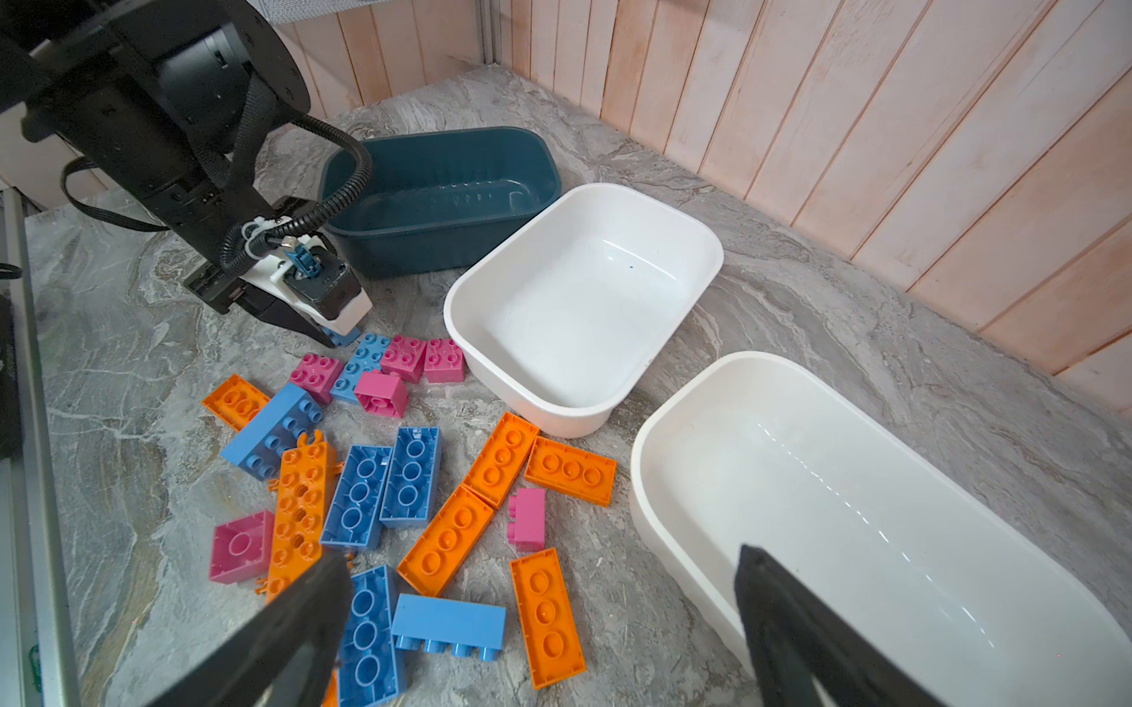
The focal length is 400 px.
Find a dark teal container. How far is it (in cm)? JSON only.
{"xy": [457, 185], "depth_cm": 50.4}
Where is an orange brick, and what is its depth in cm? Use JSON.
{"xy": [556, 658], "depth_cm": 23.1}
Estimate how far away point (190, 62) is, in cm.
20.3
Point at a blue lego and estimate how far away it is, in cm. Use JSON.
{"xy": [288, 416], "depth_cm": 30.1}
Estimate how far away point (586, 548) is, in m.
0.277
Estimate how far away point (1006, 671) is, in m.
0.235
